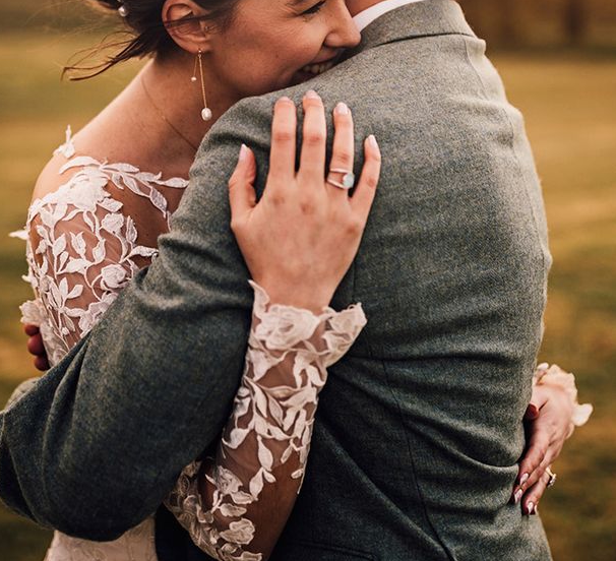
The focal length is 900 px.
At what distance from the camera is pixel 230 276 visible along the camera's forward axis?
1.55 m

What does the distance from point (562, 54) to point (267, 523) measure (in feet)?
116

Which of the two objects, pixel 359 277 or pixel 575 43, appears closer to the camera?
pixel 359 277

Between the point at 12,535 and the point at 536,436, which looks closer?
the point at 536,436

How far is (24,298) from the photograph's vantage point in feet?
26.5

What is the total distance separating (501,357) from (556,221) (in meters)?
9.73

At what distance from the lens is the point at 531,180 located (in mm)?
1850

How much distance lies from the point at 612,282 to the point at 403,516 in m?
7.58

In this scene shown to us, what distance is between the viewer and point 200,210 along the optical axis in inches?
61.1

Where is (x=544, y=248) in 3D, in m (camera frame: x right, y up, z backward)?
(0.48, 0.06, -1.83)

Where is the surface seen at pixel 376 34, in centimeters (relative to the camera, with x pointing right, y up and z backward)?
(14, 50, -183)

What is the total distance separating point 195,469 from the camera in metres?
1.77

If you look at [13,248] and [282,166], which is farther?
[13,248]

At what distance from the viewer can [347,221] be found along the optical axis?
1.54 metres

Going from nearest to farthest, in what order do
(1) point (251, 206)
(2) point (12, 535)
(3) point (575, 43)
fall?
(1) point (251, 206)
(2) point (12, 535)
(3) point (575, 43)

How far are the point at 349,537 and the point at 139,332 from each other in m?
0.57

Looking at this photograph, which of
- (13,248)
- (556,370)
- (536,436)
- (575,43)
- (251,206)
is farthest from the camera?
(575,43)

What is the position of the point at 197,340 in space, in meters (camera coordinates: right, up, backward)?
(-0.18, -0.10, -1.50)

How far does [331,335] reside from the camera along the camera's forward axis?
1.55m

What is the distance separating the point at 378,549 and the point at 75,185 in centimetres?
104

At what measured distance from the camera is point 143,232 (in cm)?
208

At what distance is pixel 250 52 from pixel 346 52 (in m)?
0.21

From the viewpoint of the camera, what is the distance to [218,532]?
171 centimetres
